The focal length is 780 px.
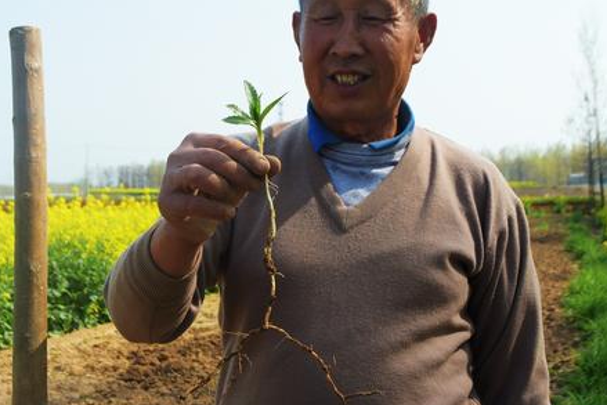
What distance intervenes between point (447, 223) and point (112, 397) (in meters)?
3.87

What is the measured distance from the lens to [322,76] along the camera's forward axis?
5.03ft

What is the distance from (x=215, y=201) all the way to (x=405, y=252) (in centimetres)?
40

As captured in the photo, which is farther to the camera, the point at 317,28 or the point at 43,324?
the point at 43,324

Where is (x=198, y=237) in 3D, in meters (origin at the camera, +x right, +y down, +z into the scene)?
(-0.18, 0.06, 1.33)

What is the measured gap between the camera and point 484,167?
1691 millimetres

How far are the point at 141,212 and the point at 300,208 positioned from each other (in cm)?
1023

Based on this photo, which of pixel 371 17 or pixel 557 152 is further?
pixel 557 152

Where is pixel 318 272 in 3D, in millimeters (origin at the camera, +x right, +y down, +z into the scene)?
(28, 130, 1445)

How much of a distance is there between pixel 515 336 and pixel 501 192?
0.31 meters

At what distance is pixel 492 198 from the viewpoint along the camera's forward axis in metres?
1.64

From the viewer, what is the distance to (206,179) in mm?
1261

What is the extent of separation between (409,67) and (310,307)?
1.80 ft

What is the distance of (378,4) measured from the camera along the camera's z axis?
1536 mm

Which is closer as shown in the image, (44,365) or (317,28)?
(317,28)

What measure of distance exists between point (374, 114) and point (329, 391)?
1.79 feet

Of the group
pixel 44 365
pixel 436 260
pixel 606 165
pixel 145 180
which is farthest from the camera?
pixel 145 180

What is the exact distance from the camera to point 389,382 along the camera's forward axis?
1457 mm

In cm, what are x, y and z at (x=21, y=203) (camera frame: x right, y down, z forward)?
(-81, 0, 221)

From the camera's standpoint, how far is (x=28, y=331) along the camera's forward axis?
2190 mm

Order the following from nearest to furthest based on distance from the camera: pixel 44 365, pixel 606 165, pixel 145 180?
pixel 44 365 → pixel 606 165 → pixel 145 180

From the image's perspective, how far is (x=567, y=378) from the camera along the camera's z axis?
4.64 metres

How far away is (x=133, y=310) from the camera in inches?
56.5
